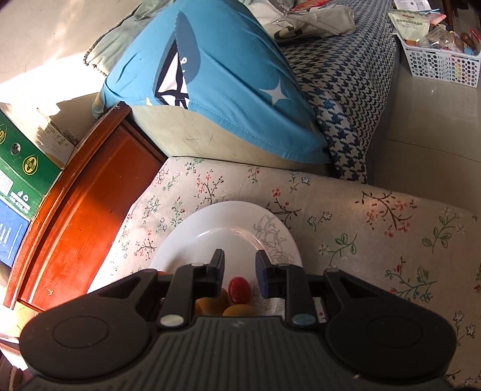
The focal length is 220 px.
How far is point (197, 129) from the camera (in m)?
0.285
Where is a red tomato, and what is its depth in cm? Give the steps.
Position in the image: (239, 289)
Opposite edges: (228, 290), (250, 290)
Span in pixels = 250 - 228 = 22 px
Physical span ≈ 1.9 cm
Depth = focal length · physical span / span in pixels = 220 · 1.9 / 22 = 19.0 cm
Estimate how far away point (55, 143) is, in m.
0.380
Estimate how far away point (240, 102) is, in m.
0.190
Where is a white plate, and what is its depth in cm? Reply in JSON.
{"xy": [241, 228], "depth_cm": 23.3}
